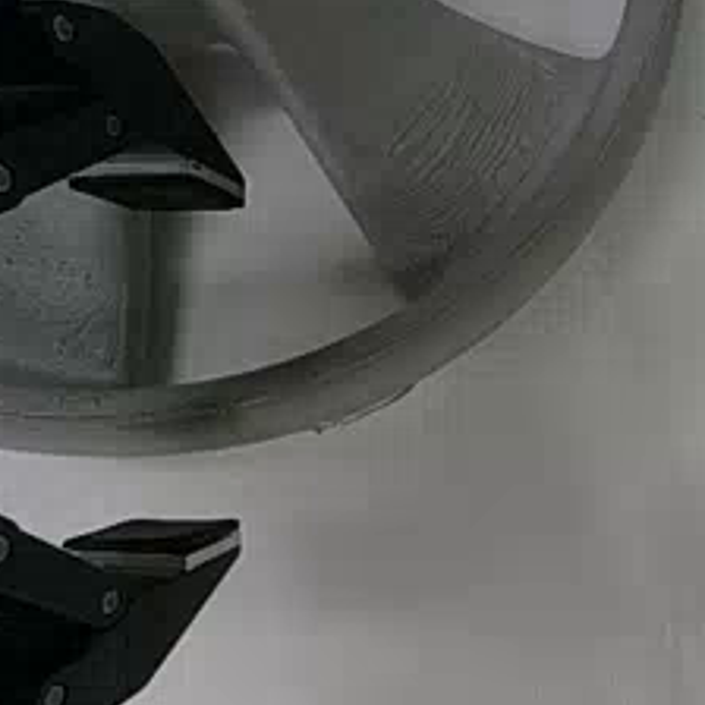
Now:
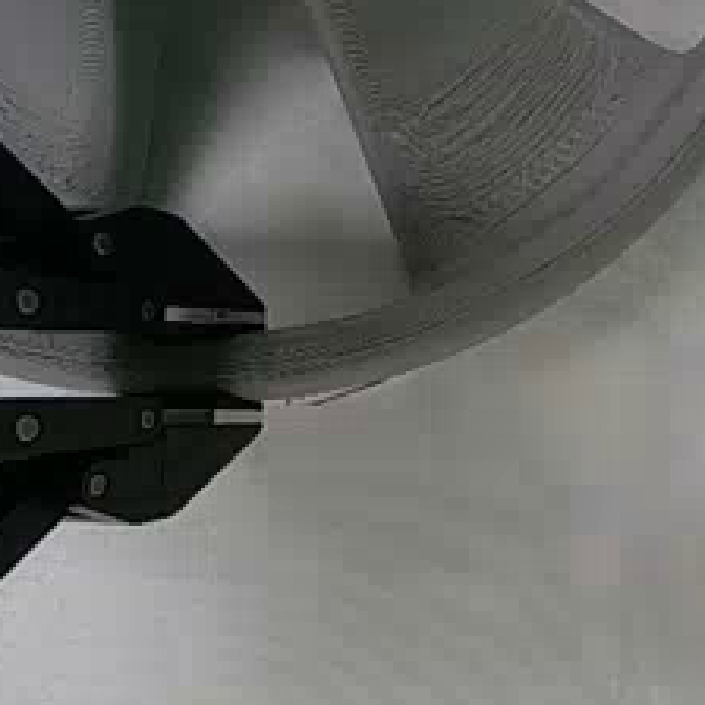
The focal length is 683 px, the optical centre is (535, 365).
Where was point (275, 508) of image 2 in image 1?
[306, 542]
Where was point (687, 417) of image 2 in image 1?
[645, 367]
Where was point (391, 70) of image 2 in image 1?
[310, 135]
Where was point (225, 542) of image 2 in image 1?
[269, 584]
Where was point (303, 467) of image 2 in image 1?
[321, 499]
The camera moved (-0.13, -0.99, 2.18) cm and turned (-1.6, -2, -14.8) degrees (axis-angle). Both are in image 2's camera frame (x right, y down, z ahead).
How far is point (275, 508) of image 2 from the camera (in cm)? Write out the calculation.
In image 1: (306, 542)
Lens distortion: small
With the camera's turn undone = (306, 542) rotated by (1.6, 2, 14.8) degrees = (299, 460)
Disparity in y = 460 − 508 = -48 px
Pixels from centre = 460 − 365 = 95 px
Depth = (focal length × move down − pixels from centre × move ahead) / disparity = (683 × (-0.99) − 95 × 2.18) / (-48) = (-676.17 − 207.1) / (-48) = -883.27 / (-48) = 18.4 cm
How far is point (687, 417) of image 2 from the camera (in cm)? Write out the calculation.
In image 1: (645, 367)
Lens distortion: small
With the camera's turn undone = (645, 367) rotated by (1.6, 2, 14.8) degrees = (668, 379)
Disparity in y = 379 − 417 = -38 px
Pixels from centre = 379 − 365 = 14 px
Depth = (focal length × move down − pixels from centre × move ahead) / disparity = (683 × (-0.99) − 14 × 2.18) / (-38) = (-676.17 − 30.52) / (-38) = -706.69 / (-38) = 18.6 cm
